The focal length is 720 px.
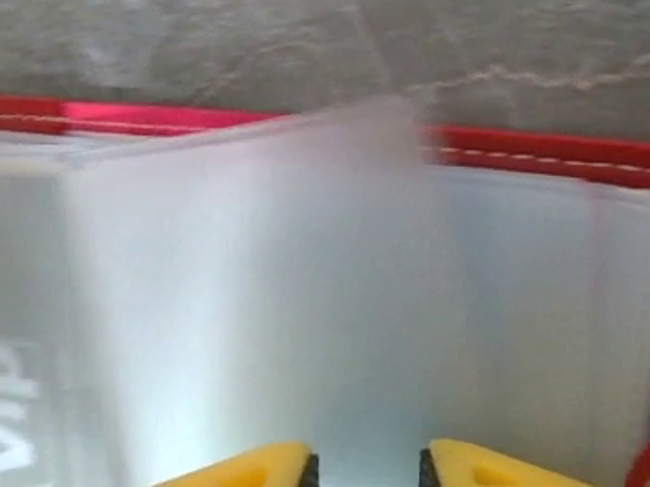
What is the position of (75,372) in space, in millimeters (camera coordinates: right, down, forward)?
(-39, 20, 117)

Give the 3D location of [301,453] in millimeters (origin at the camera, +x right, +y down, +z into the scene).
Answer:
(-3, 25, 87)

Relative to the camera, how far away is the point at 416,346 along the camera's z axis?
0.301 ft

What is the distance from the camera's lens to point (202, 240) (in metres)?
0.10

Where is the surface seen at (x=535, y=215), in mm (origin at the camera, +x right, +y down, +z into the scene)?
(25, -3, 82)

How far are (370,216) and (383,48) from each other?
22 millimetres

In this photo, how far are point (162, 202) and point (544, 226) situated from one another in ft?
0.17

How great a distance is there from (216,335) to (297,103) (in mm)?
35

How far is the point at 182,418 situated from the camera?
0.11 metres

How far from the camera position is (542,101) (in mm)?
84

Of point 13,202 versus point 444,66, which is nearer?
point 444,66

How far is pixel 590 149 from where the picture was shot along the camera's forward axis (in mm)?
81

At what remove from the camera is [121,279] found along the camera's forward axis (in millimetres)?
108

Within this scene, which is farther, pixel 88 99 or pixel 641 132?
pixel 88 99

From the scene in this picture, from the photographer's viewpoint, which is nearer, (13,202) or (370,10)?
(370,10)

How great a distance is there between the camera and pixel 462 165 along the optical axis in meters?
0.09

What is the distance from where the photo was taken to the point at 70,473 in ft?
0.41

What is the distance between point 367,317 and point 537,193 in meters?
0.03

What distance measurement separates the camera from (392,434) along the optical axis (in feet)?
0.32

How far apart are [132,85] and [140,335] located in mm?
38

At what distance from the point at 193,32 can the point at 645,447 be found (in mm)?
80
